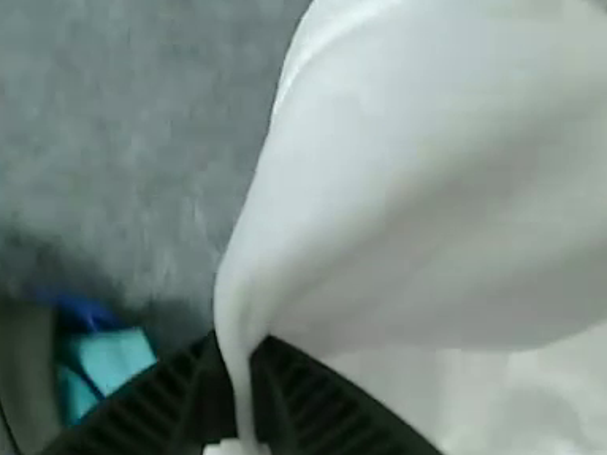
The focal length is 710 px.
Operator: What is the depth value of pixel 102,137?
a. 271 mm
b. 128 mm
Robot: a
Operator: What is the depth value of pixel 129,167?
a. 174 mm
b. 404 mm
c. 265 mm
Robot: c
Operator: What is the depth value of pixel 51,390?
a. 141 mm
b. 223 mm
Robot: b
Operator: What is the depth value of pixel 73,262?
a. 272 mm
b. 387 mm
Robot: a
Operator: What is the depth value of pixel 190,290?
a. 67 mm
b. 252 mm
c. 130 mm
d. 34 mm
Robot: b
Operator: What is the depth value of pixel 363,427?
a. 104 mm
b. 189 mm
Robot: a
